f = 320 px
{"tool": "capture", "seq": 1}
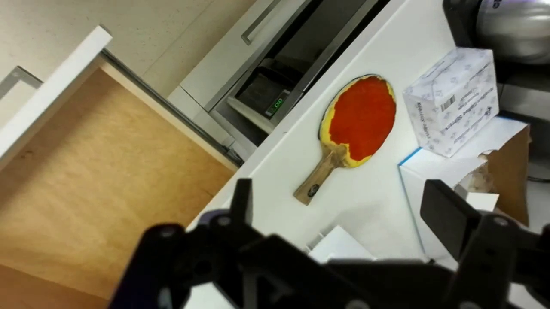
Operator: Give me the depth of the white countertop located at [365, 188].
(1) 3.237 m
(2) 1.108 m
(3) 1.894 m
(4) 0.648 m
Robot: 4
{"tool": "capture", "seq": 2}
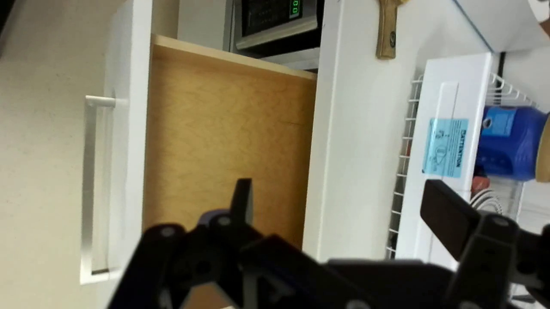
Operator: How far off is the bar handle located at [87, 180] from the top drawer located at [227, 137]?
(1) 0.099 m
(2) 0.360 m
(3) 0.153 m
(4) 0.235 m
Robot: 4
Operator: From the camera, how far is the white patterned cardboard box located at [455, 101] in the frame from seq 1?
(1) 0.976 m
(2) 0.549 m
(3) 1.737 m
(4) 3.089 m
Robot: 2
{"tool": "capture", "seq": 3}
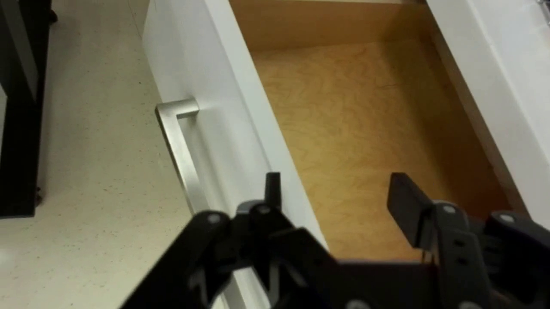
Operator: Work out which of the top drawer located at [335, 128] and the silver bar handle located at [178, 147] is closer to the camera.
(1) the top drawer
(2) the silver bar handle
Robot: 2
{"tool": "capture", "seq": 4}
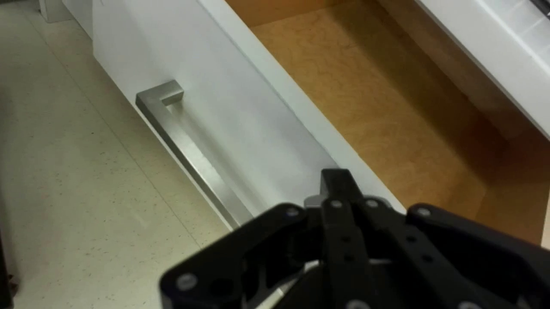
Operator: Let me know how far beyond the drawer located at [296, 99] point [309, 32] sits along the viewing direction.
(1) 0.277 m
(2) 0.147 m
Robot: 1
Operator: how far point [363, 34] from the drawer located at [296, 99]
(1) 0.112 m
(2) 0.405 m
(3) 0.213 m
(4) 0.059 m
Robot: 2
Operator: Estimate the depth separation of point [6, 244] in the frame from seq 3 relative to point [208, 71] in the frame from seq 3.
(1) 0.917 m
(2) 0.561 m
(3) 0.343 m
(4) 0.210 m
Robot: 2
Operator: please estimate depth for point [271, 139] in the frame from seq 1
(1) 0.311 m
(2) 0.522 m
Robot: 2
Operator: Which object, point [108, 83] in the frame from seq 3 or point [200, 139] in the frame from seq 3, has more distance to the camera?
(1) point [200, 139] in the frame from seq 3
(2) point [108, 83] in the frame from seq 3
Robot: 2
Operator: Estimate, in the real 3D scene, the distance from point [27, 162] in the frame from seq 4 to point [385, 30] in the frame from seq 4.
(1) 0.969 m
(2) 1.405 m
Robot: 1
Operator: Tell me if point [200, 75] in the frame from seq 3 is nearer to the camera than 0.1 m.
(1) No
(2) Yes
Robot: 1
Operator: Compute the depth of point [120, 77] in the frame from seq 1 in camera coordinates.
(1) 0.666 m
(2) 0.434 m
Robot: 2
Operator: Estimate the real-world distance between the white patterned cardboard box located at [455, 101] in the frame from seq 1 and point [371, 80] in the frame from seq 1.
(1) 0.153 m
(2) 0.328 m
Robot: 1
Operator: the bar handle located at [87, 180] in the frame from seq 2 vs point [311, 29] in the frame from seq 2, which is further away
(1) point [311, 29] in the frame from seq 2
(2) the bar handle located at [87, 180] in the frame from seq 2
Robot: 1
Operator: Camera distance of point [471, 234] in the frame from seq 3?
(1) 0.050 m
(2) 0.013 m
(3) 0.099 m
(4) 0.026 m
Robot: 3
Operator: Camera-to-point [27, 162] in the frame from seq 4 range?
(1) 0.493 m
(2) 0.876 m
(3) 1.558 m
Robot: 2
